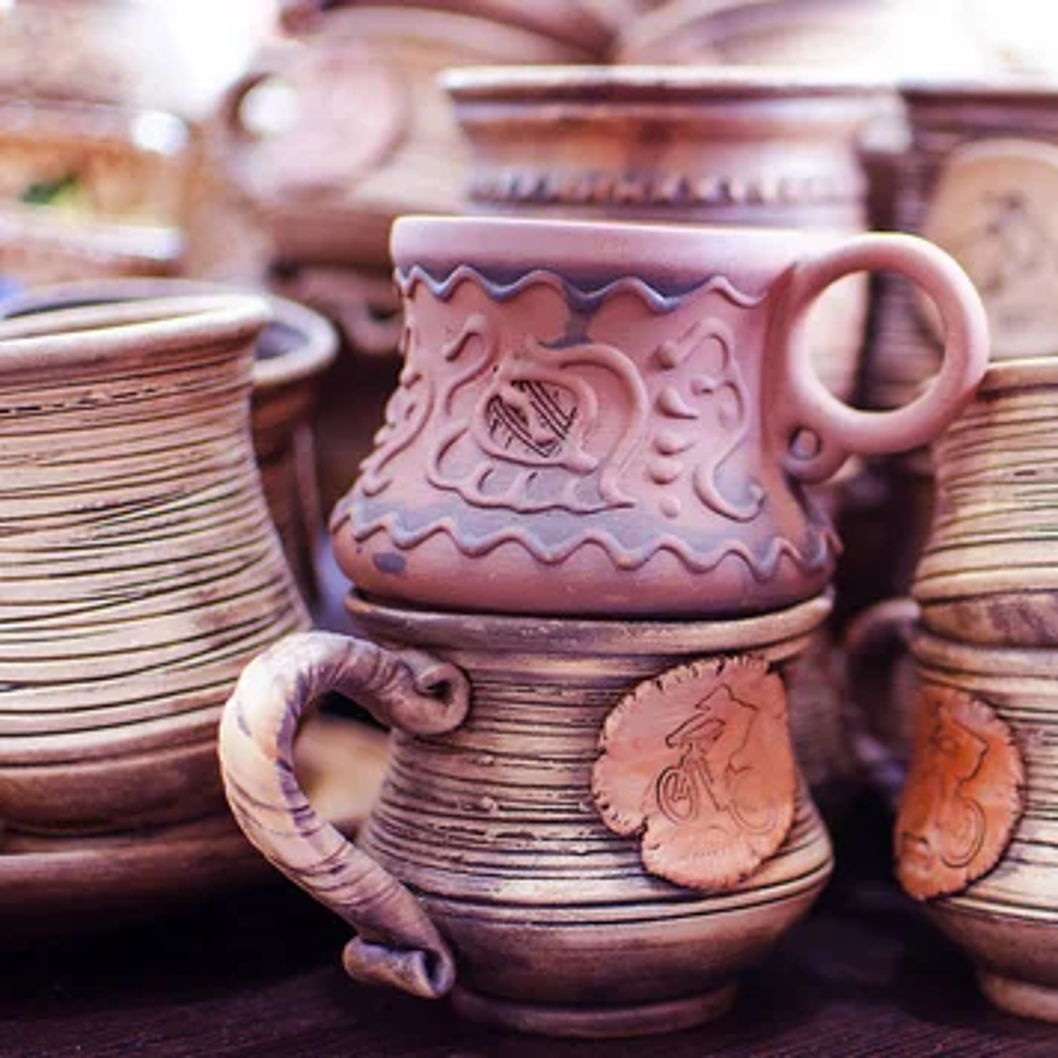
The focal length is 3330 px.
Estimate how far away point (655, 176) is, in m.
0.797
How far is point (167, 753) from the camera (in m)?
0.709
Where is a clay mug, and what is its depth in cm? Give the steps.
Position in the image: (625, 420)
Edges: (340, 503), (982, 337)
Size in pixels = sqrt((982 - 340)^2 + (503 - 337)^2) = 663 px
Real size: about 13.5 cm
Distance = focal length * real size / size in pixels = 3330 * 13.5 / 663 = 67.8 cm
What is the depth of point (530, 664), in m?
0.679
